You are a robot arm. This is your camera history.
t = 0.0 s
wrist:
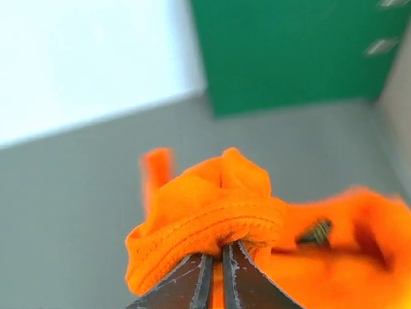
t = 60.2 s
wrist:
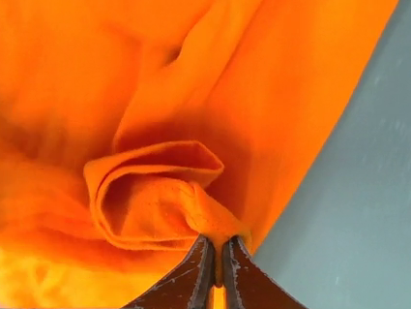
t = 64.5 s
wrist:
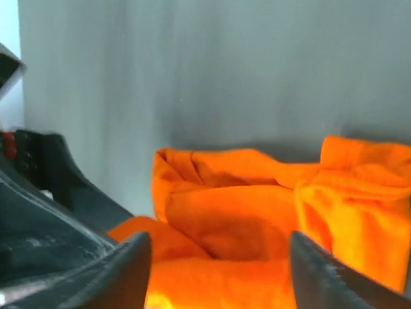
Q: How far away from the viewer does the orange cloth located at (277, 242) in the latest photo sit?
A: Somewhere near 0.242m.
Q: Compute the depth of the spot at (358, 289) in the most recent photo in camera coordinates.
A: About 0.085m.
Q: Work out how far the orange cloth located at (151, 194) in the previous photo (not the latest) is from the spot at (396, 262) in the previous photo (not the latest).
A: Close to 0.127m.
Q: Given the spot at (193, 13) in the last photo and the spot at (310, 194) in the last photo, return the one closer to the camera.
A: The spot at (310, 194) in the last photo is closer to the camera.
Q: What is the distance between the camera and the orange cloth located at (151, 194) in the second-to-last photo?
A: It's roughly 0.163m from the lens.
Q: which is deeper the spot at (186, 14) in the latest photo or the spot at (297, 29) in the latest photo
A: The spot at (186, 14) in the latest photo.
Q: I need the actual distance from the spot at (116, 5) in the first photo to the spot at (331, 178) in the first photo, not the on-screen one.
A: Close to 0.393m.
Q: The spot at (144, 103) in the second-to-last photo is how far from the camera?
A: 0.172m.
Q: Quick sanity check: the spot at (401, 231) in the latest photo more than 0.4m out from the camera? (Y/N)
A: N
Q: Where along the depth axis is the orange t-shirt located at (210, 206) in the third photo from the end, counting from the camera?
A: Around 0.128m.
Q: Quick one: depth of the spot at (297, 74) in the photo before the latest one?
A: 0.161m, roughly.
